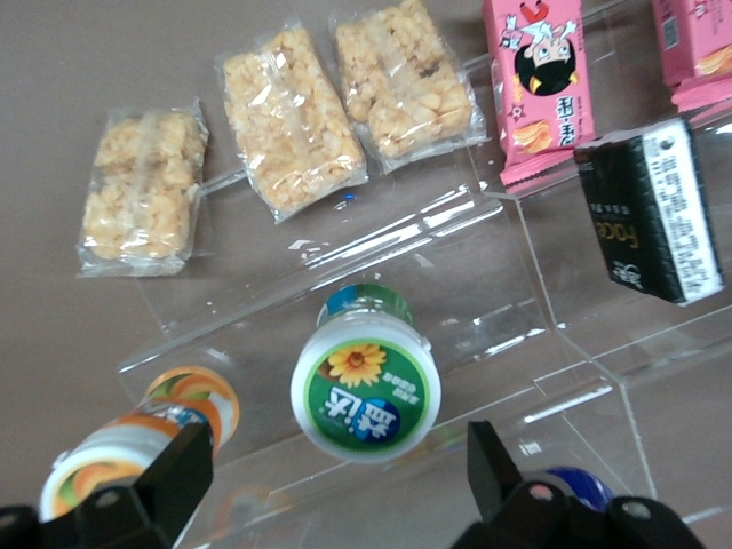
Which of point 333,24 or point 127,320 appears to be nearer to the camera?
point 333,24

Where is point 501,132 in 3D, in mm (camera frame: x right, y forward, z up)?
(77, 259, 84)

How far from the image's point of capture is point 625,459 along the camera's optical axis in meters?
0.205

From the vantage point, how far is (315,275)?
32.2 centimetres

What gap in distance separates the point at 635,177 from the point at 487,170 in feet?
0.453

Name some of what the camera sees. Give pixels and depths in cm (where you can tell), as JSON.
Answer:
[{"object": "green gum", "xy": [366, 389], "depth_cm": 15.7}, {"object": "stepped clear stand", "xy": [480, 297]}, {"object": "orange-lidded bottle", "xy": [143, 440], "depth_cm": 16.7}]

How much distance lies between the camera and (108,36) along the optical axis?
0.296 metres

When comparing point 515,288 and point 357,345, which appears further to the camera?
point 515,288

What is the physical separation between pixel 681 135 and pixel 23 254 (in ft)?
1.331

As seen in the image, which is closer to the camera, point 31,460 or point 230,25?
point 230,25

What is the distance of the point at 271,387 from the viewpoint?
1.102 feet

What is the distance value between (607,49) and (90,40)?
353 mm

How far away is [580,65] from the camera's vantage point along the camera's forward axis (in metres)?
0.237

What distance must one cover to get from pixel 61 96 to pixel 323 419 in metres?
0.300

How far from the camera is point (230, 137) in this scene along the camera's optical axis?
306 millimetres

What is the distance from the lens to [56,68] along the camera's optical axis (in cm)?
29.9

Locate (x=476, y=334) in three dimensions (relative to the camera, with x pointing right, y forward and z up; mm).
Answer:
(79, 331, -45)

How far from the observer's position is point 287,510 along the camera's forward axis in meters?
0.216
